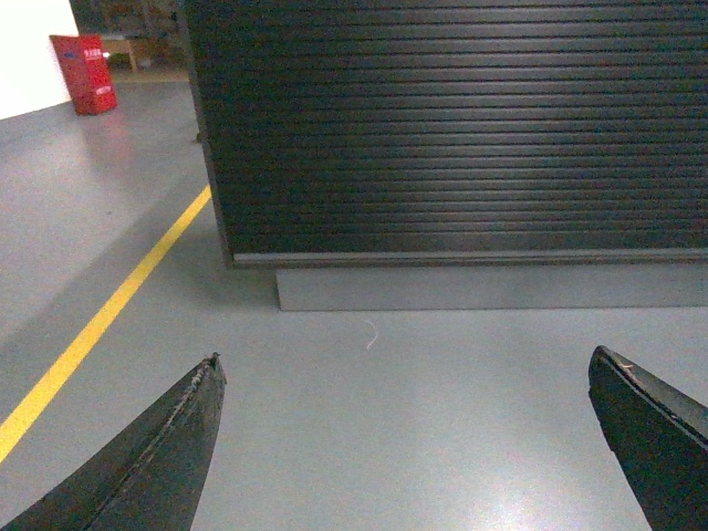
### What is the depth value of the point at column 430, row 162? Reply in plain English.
From the lens, the point at column 430, row 162 is about 865 mm away.

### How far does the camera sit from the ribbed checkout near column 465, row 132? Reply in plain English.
The ribbed checkout near column 465, row 132 lies at roughly 837 mm from the camera.

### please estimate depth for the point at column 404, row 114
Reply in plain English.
The camera is separated from the point at column 404, row 114 by 830 mm.

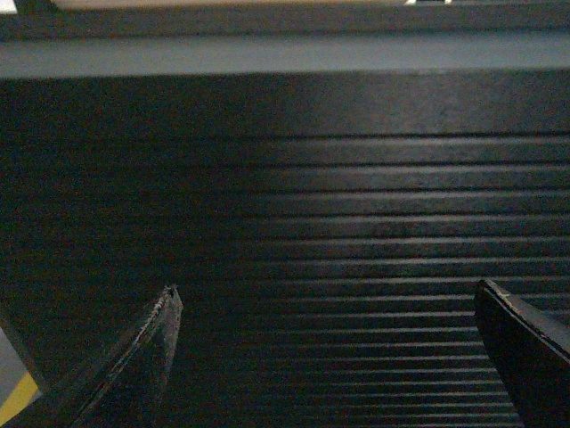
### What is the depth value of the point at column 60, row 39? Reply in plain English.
From the lens, the point at column 60, row 39 is about 245 mm away.

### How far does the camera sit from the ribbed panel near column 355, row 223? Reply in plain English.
The ribbed panel near column 355, row 223 lies at roughly 310 mm from the camera.

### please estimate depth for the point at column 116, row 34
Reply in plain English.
The camera is separated from the point at column 116, row 34 by 242 mm.

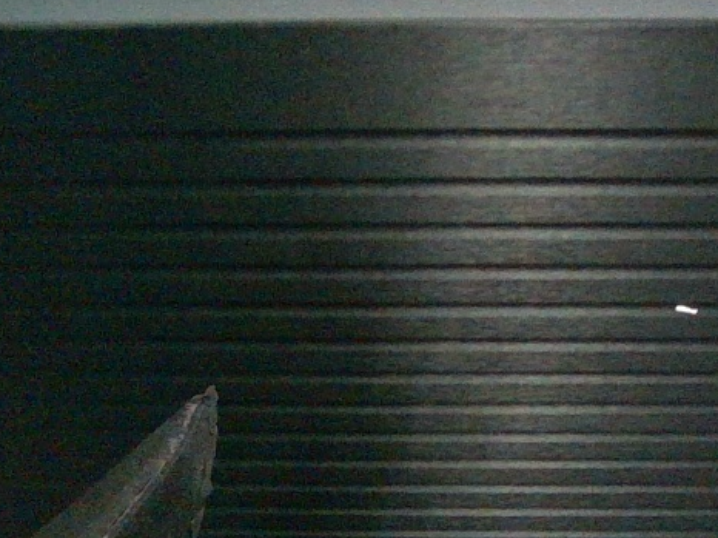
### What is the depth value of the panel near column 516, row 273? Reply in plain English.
From the lens, the panel near column 516, row 273 is about 296 mm away.

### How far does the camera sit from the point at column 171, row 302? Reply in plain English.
The point at column 171, row 302 lies at roughly 320 mm from the camera.

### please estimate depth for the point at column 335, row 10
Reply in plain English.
The camera is separated from the point at column 335, row 10 by 249 mm.

